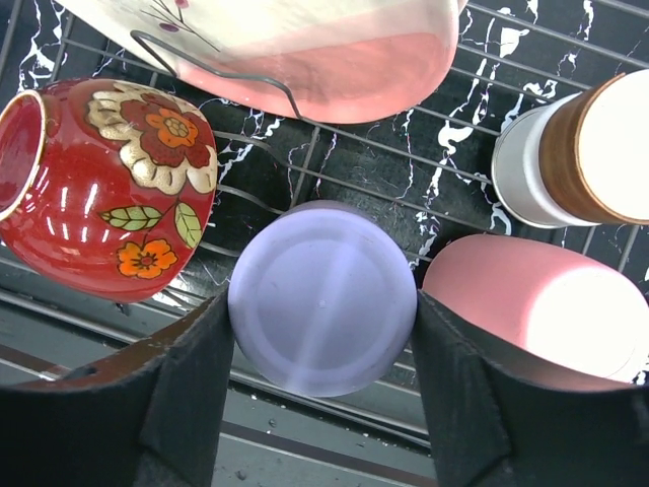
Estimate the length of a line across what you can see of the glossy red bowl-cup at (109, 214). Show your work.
Physical size ≈ 10.1 cm
Opposite edges: (109, 79), (109, 298)
Size in the image = 298 - 79 = 219 px
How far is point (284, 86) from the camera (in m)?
0.22
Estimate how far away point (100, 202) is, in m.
0.16
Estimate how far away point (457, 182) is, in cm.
27.7
